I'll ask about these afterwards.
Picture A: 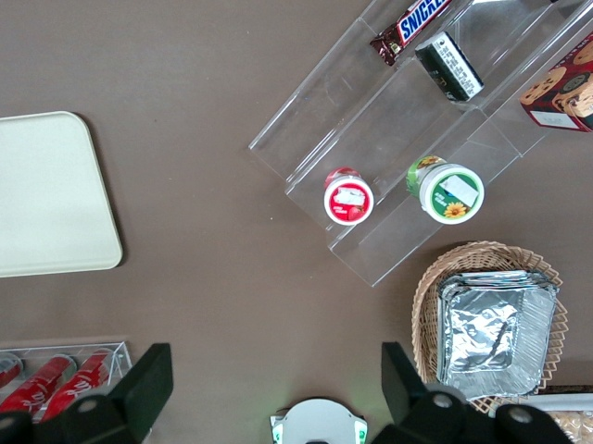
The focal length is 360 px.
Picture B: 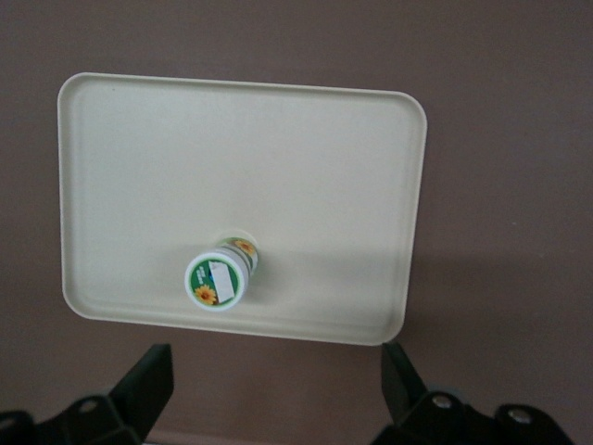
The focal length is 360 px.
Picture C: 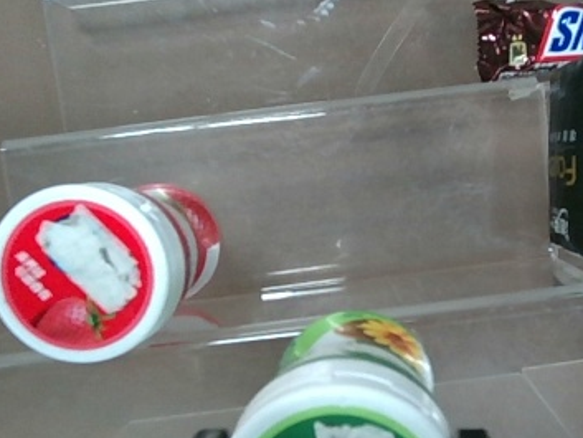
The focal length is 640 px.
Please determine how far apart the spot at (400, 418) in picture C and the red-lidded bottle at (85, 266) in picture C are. Looks like 112 mm.
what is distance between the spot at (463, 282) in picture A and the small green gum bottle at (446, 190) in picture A I get 253 mm.
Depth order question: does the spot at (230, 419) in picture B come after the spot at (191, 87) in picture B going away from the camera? yes
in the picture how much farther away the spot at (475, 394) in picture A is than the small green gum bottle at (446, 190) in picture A About 266 mm further away.
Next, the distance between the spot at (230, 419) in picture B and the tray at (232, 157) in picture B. It comes to 310 mm.
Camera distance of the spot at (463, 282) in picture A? Maybe 520 mm.
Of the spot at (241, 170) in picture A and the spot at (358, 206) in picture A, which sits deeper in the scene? It would be the spot at (241, 170) in picture A.
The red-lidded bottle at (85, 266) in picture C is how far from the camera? Close to 198 mm.
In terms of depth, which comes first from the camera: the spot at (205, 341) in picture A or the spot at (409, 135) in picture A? Closer: the spot at (409, 135) in picture A
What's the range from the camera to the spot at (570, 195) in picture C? That's 225 mm.
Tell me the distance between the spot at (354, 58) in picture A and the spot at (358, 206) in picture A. Roughly 242 mm.
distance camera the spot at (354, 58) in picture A Roughly 505 mm.
